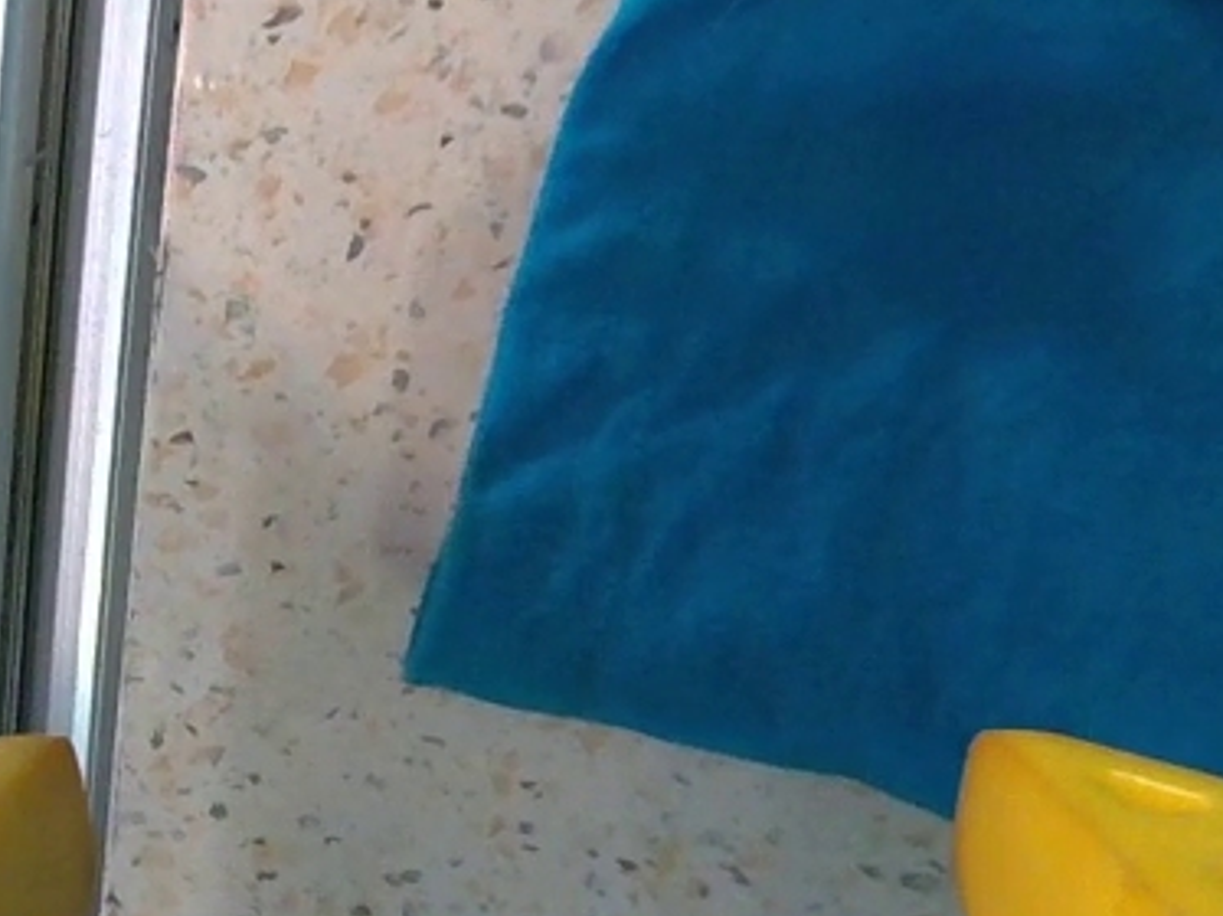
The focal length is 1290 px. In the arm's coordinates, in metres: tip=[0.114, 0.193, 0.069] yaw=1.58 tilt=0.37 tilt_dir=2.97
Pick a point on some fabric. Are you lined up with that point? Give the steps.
Fabric: at (1025, 335)
Where the gripper would land: (487, 596)
Gap right in the picture ≈ 0.063 m
Gap up in the picture ≈ 0.027 m
Picture right, in the arm's axes = (cos(yaw), sin(yaw)) = (cos(1.58), sin(1.58)) = (-0.009, 1.000)
Picture up, in the arm's axes = (-sin(yaw), cos(yaw)) = (-1.000, -0.009)
Move = gap right × picture right + gap up × picture up = 0.063 × (-0.009, 1.000) + 0.027 × (-1.000, -0.009) = (-0.028, 0.063) m
Goal = tip + move = (0.114, 0.193) + (-0.028, 0.063) = (0.086, 0.256) m
Length of the move = √((-0.028)² + 0.063²) = 0.069 m
Lined up (within 0.02 m)? 0.069 ≥ 0.02, so no
